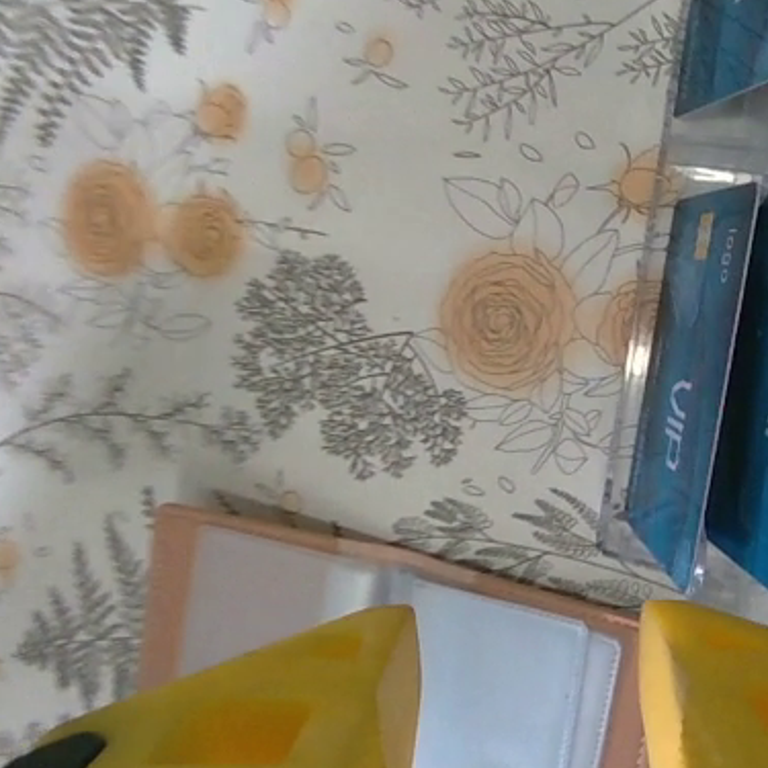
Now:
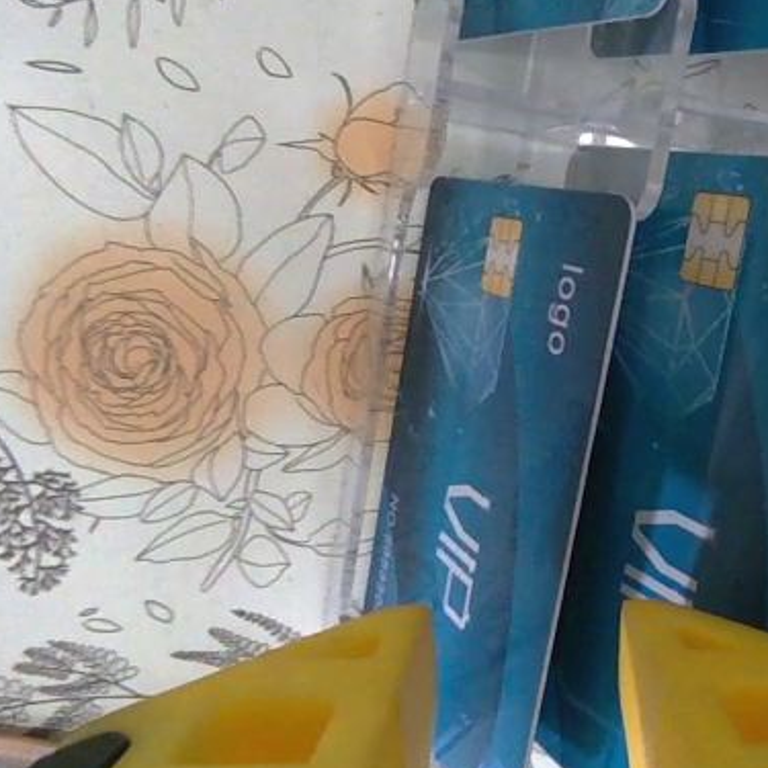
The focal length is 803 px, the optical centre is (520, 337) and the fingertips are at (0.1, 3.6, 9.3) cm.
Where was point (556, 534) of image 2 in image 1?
[723, 387]
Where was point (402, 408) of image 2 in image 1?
[653, 349]
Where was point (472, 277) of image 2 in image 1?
[690, 253]
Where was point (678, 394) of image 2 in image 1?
out of view
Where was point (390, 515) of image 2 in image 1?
[643, 422]
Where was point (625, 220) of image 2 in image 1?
[753, 203]
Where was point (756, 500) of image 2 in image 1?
out of view
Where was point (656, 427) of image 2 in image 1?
out of view
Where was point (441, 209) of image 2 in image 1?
[679, 219]
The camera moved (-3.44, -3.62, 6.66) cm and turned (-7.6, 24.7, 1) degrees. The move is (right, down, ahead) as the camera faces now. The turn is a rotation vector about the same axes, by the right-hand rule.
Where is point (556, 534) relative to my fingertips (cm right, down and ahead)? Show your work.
In image 1: (723, 387)
Lens distortion: small
With the camera's turn undone = (723, 387) rotated by (7.6, -24.7, -1) degrees = (370, 278)
Disparity in y = 278 - 534 = -256 px
Pixels from centre = 278 - 337 = -59 px
Depth = (focal length · move down - pixels from centre · move ahead) / disparity = (803 · (-3.62) - (-59) · 6.66) / (-256) = (-2906.86 - (-392.94)) / (-256) = -2513.92 / (-256) = 9.8 cm
Right of the camera = (x - centre x) · depth / focal length = (556 - 520) · 9.8 / 803 = 0.4 cm
Down from the camera = (y - centre y) · depth / focal length = (534 - 337) · 9.8 / 803 = 2.4 cm
Offset = (right, down, depth) - fingertips = (0.4, 2.4, 9.8) - (0.1, 3.6, 9.3) = (0.3, -1.2, 0.5) cm
Between the fingers? maybe
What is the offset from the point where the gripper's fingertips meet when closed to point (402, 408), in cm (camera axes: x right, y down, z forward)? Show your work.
In image 1: (653, 349)
Lens distortion: small
With the camera's turn undone = (653, 349) rotated by (7.6, -24.7, -1) degrees = (299, 240)
Disparity in y = 240 - 408 = -168 px
Pixels from centre = 240 - 337 = -97 px
Depth = (focal length · move down - pixels from centre · move ahead) / disparity = (803 · (-3.62) - (-97) · 6.66) / (-168) = (-2906.86 - (-646.02)) / (-168) = -2260.84 / (-168) = 13.5 cm
Right of the camera = (x - centre x) · depth / focal length = (402 - 520) · 13.5 / 803 = -2.0 cm
Down from the camera = (y - centre y) · depth / focal length = (408 - 337) · 13.5 / 803 = 1.2 cm
Offset = (right, down, depth) - fingertips = (-2.0, 1.2, 13.5) - (0.1, 3.6, 9.3) = (-2.1, -2.4, 4.2) cm
Between the fingers? no
